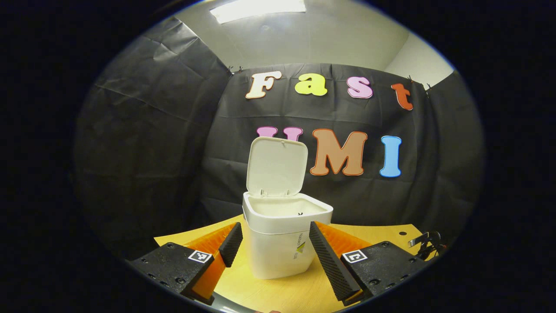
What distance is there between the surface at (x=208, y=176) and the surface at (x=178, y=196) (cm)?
30.5
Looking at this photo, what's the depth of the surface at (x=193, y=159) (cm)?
83.1
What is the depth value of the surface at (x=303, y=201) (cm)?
41.4
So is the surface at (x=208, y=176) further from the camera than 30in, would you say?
yes
